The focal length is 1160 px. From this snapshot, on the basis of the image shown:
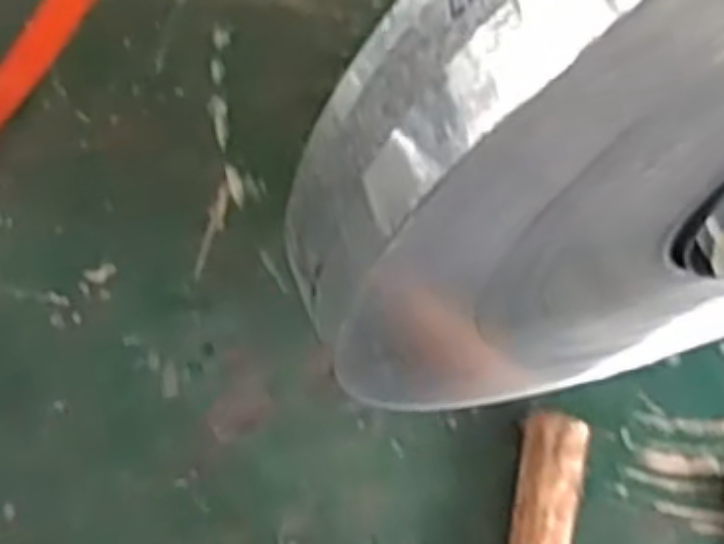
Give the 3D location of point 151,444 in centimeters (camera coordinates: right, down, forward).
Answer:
(-26.2, 21.4, 142.8)

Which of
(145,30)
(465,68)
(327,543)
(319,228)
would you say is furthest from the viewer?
(145,30)

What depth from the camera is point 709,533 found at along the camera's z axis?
140.0 centimetres

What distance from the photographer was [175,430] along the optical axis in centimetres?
142.9

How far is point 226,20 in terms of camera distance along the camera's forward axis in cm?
157.9

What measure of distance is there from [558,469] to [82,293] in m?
0.634

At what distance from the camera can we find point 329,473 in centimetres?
139.0

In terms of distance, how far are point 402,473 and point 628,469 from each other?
274 millimetres

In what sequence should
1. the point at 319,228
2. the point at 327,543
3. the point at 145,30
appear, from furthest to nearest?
the point at 145,30
the point at 327,543
the point at 319,228

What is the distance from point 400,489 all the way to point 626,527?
0.896ft

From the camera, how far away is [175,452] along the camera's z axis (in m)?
1.425

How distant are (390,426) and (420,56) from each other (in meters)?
0.899

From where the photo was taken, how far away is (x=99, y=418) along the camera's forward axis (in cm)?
143.6

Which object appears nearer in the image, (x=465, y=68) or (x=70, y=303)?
(x=465, y=68)

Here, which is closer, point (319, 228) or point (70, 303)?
point (319, 228)

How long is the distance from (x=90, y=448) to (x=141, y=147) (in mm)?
397

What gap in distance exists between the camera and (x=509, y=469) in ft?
4.669

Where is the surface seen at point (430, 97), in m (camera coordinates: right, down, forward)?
(0.033, -0.084, 0.562)

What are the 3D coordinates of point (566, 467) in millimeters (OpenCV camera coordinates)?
(240, 230, 1367)

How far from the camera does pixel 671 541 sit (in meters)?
1.396

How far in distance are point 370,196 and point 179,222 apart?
2.976 feet

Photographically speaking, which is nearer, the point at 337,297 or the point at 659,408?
the point at 337,297

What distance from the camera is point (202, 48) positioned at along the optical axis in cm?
156.9
